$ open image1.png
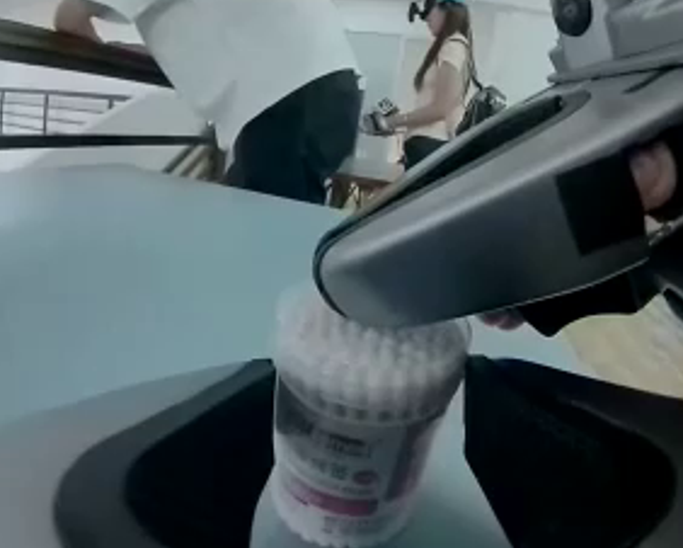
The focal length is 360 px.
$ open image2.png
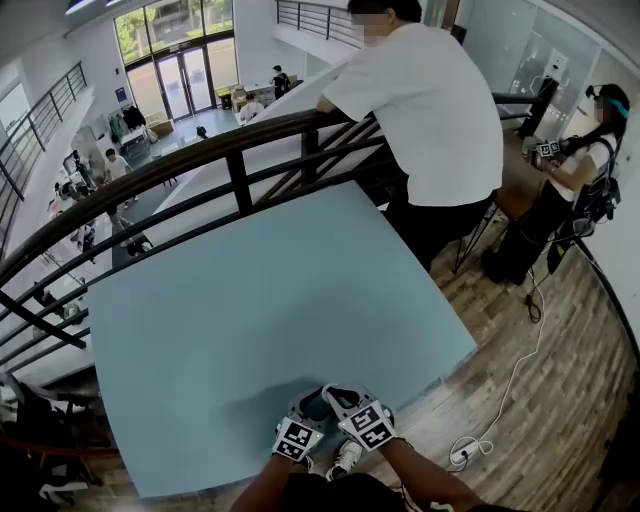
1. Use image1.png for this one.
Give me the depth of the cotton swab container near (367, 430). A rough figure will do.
9 cm
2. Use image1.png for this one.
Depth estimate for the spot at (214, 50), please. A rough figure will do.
65 cm
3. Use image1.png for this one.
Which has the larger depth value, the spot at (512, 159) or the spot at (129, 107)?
The spot at (129, 107)
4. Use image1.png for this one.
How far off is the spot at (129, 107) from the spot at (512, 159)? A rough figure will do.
292 cm
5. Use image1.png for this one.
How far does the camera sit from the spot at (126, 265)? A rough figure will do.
33 cm
